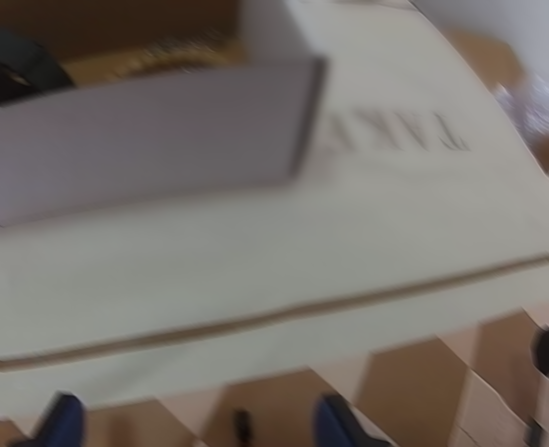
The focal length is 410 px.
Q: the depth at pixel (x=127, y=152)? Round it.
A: 15 centimetres
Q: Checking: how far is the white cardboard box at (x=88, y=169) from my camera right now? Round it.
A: 15 centimetres
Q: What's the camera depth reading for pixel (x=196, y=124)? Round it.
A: 14 centimetres
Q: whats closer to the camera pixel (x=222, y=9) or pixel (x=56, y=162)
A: pixel (x=56, y=162)
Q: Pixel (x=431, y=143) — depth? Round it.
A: 22 centimetres
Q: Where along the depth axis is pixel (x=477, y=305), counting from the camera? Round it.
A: 18 centimetres
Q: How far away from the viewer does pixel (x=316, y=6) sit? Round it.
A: 28 centimetres
